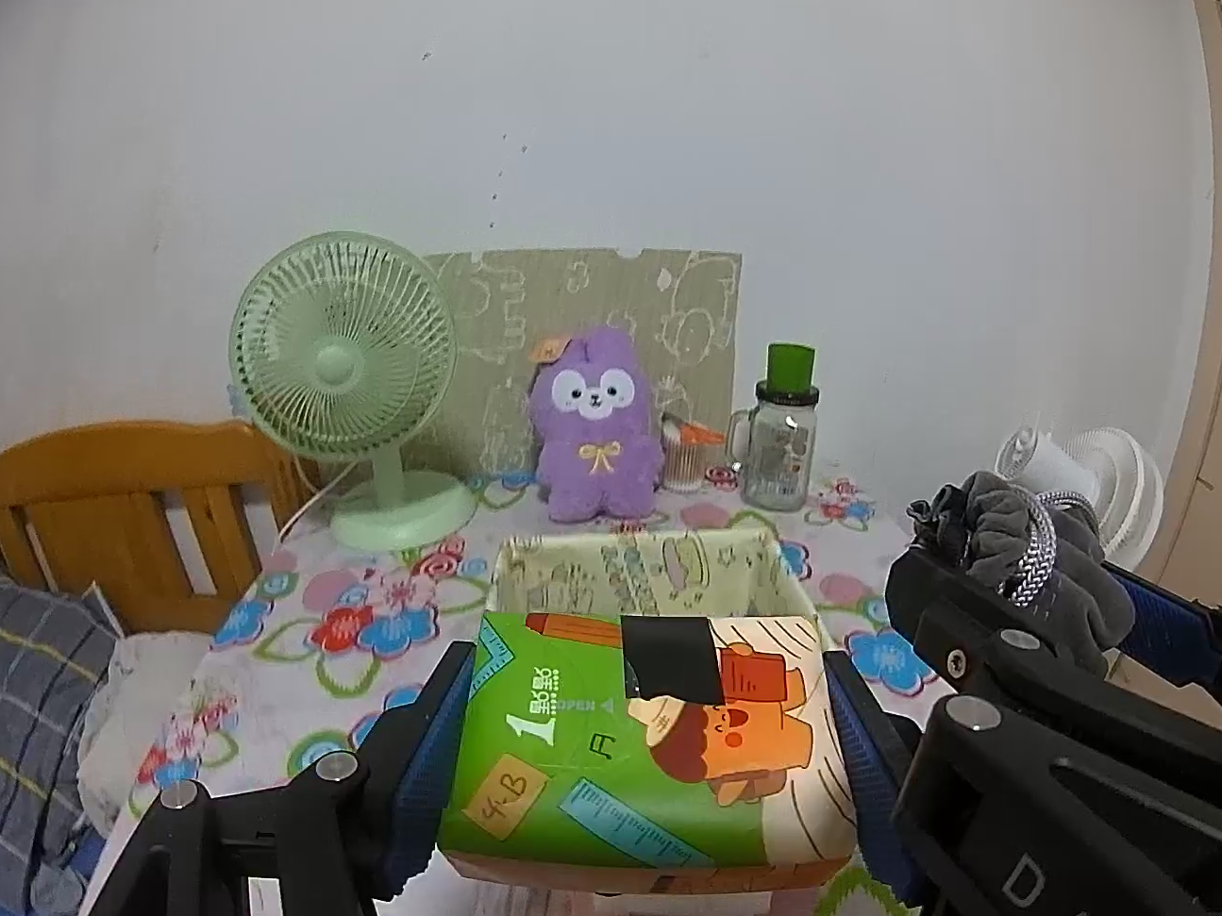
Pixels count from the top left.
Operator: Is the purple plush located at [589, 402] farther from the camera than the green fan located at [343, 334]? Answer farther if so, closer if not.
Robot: farther
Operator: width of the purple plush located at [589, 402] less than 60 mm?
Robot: no
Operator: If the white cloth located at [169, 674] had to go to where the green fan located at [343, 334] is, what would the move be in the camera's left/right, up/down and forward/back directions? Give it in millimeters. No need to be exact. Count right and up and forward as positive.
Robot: [279, 334, -40]
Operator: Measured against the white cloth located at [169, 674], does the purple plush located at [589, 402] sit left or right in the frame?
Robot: right
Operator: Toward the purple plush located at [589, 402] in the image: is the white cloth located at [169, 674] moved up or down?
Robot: up
